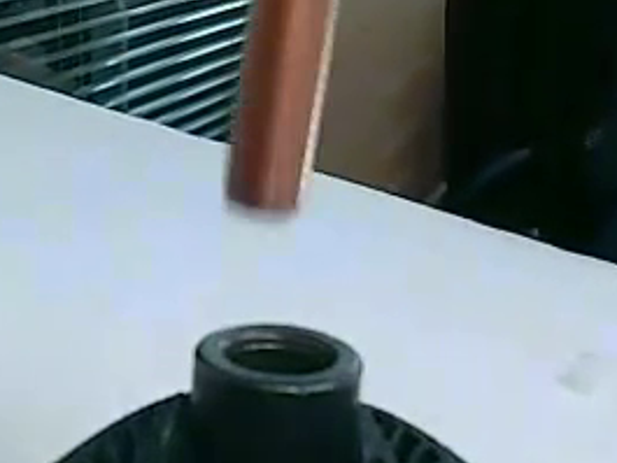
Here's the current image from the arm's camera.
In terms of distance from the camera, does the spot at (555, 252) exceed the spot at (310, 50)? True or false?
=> true
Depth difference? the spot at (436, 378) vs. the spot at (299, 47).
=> 30.5 cm
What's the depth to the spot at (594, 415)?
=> 39.8 cm
